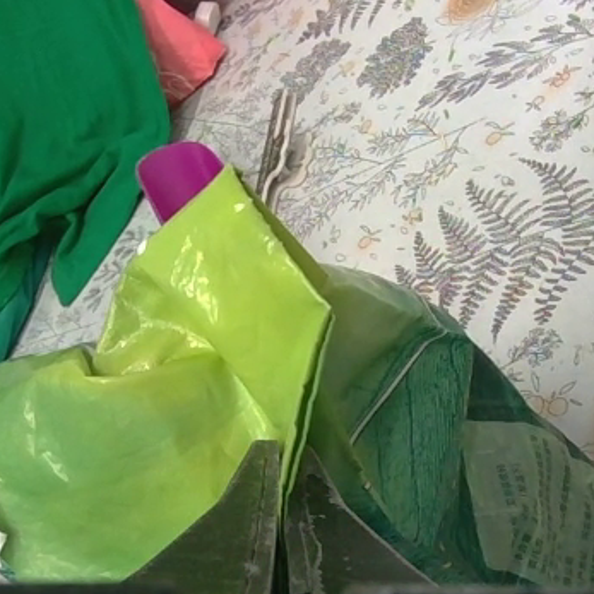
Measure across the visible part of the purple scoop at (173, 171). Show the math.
Real size ≈ 5.5 cm
Edge pixels: (147, 196), (203, 145)
Apparent size = √((203 - 147)² + (196 - 145)²) = 76 px
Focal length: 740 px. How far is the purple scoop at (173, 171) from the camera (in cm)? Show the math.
Distance = focal length · real size / apparent size = 740 · 5.5 / 76 = 53.6 cm
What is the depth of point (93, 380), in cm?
15.6
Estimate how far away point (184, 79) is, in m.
0.66
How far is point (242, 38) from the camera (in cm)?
66.1
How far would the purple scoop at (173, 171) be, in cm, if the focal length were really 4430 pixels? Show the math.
Distance = focal length · real size / apparent size = 4430 · 5.5 / 76 = 320.6 cm
